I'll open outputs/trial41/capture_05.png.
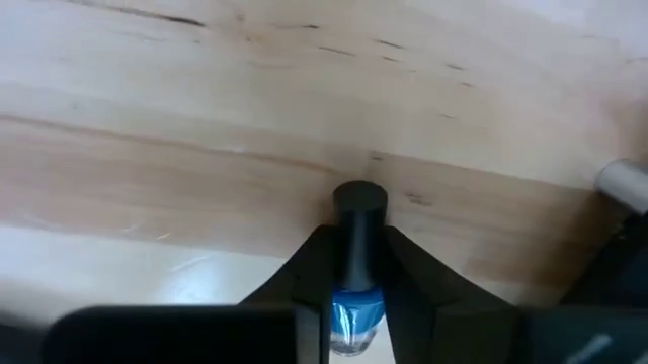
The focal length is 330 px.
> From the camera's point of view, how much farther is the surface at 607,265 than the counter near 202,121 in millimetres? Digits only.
25
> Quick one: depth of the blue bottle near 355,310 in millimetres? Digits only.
98
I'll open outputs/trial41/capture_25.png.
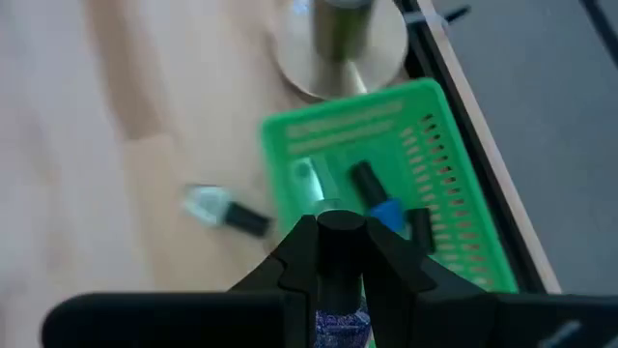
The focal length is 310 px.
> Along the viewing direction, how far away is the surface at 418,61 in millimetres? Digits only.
245
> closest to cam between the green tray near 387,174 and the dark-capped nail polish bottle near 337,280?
dark-capped nail polish bottle
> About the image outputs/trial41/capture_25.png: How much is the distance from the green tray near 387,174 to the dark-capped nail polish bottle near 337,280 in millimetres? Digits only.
155
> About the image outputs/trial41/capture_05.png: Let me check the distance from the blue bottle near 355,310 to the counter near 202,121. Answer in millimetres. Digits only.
69
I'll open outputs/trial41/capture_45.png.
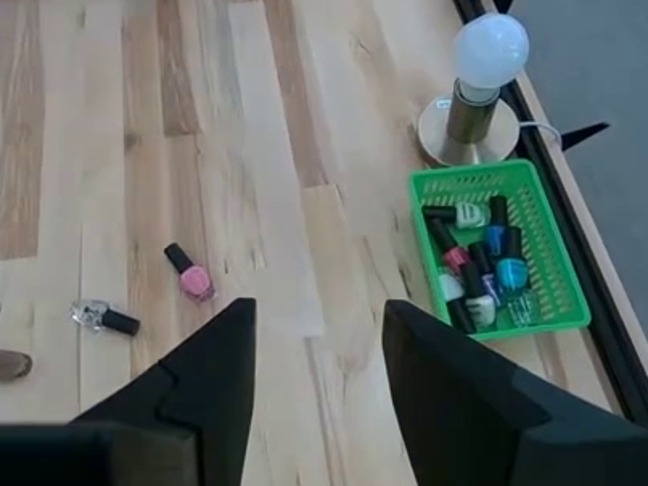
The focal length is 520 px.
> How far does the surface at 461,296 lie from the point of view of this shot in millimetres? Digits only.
477
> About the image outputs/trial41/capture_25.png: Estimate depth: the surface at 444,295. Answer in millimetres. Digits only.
57
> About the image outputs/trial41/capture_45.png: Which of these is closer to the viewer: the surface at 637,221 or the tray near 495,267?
tray near 495,267
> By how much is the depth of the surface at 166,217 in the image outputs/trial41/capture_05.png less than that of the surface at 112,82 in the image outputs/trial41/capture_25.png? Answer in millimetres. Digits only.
141
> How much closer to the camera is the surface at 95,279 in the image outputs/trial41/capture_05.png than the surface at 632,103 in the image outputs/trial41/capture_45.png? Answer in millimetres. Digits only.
1672
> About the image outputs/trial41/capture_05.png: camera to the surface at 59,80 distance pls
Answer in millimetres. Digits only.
75
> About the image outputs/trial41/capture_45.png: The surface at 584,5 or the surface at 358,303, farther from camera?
surface at 584,5
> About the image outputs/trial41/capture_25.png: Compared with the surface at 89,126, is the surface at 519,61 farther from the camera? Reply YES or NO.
YES
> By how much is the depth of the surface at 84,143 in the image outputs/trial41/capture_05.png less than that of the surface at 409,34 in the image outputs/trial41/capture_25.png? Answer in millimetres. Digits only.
163
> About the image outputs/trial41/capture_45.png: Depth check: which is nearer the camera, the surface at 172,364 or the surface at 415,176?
surface at 172,364
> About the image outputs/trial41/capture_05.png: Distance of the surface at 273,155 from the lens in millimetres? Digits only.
89
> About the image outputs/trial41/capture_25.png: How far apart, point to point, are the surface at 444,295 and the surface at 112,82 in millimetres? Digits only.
265
